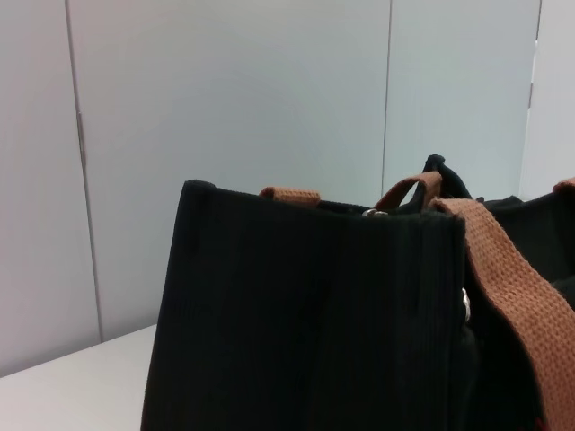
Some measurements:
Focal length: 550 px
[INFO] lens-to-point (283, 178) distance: 62.2 cm
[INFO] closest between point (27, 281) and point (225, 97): point (27, 281)
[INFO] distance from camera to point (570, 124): 95.0 cm
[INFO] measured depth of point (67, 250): 47.5 cm
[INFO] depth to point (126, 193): 49.7 cm
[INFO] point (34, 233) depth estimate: 45.2 cm
